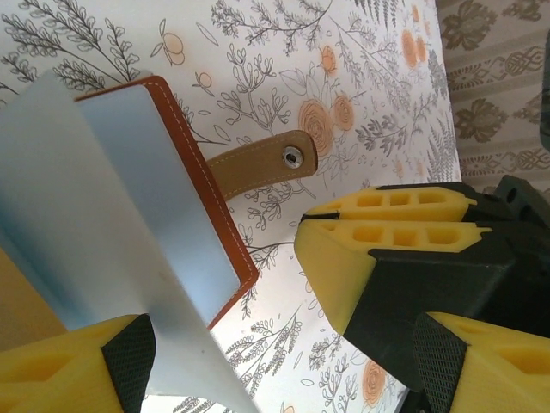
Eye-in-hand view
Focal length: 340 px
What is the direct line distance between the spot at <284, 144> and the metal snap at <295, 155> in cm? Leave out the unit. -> 0.6
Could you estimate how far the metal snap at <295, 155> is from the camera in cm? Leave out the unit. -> 13.9
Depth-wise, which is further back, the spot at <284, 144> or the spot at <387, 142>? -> spot at <387, 142>
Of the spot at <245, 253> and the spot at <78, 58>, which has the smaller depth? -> spot at <78, 58>
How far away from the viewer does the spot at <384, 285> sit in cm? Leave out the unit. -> 10.4
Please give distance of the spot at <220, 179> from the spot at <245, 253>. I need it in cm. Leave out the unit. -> 3.7
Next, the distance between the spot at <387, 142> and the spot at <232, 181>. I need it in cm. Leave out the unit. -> 20.1
